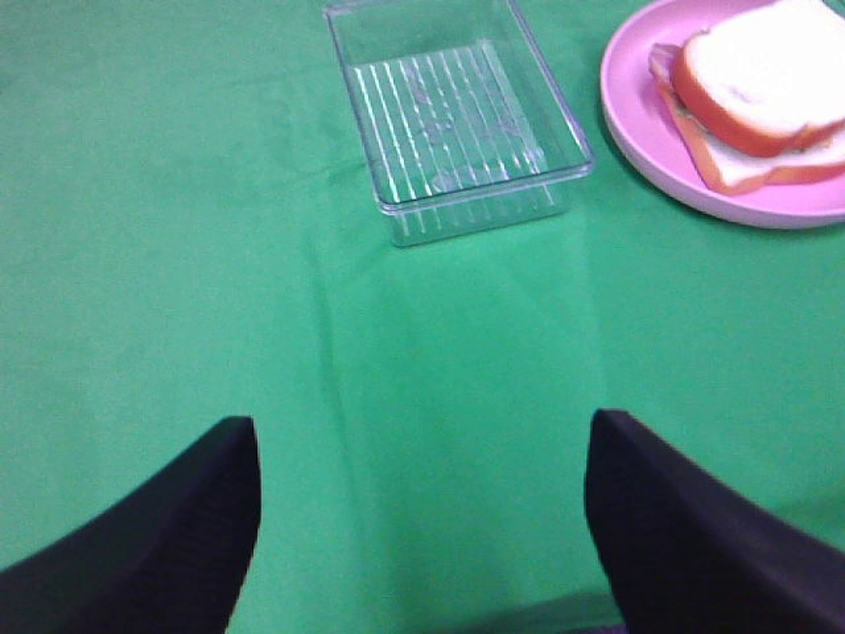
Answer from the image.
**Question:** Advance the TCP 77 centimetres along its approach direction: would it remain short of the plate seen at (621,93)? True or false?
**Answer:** false

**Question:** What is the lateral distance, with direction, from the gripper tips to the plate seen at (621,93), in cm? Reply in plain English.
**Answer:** Lining my fingers up with the plate seen at (621,93) takes a sideways move of 14.9 centimetres to the right.

